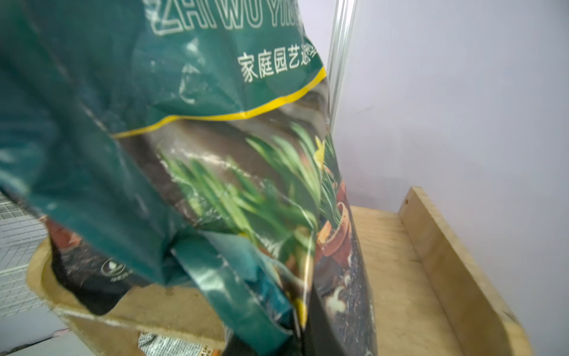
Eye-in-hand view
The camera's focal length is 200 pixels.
(1) Tell me the distance from the viewpoint to the top board at pixel (x=400, y=262).
Solution: 24.7 cm
(2) Roughly how far is the top board at pixel (x=400, y=262) from the fertilizer bag at pixel (x=215, y=123) in the actual scene?
Solution: 27.2 cm
(3) How far from the camera would you say the point at (x=422, y=141) is?
Solution: 32.4 cm
(4) Where along the depth axis is the fertilizer bag at pixel (x=215, y=123), counting from the camera?
Solution: 7.1 cm
(5) Depth ordering question: the point at (x=433, y=273) in front of the point at (x=458, y=75) relative to the camera? (yes/no)
Solution: yes
(6) Looking at this photo, what's the depth of the point at (x=491, y=165)?
Solution: 24.9 cm
(7) Which is closer to the camera if you compare the point at (x=336, y=42) and the point at (x=390, y=154)?
Solution: the point at (x=390, y=154)
(8) Depth reading at the point at (x=469, y=98)?
Solution: 26.0 cm
